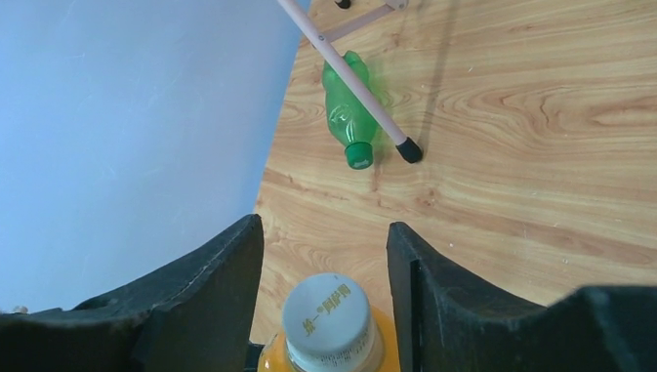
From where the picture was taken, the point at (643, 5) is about 29 cm away.
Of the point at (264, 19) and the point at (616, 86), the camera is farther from the point at (264, 19).
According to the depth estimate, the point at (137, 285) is 9 cm from the camera.
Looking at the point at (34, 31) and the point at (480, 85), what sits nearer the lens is the point at (480, 85).
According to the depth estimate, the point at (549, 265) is 30 cm from the camera.
